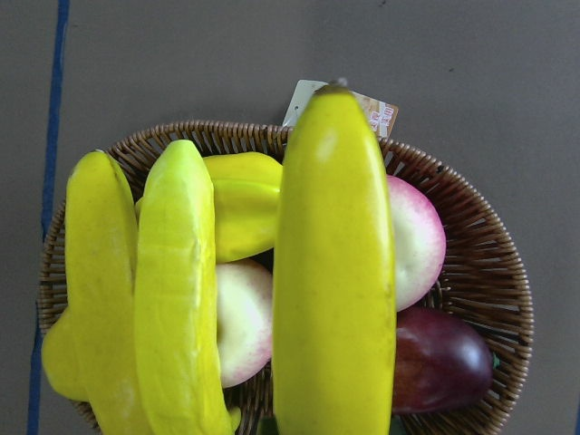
the camera and the point at (489, 214) less than 10 centimeters apart? Answer yes or no.
Answer:
No
Find the depth of the point at (527, 134).
Answer:
Its depth is about 27 centimeters.
closest to cam between the point at (145, 167) and the point at (276, 358)?
Answer:
Pretty sure it's the point at (276, 358).
what depth is the point at (157, 53) at
Answer:
About 31 centimeters.
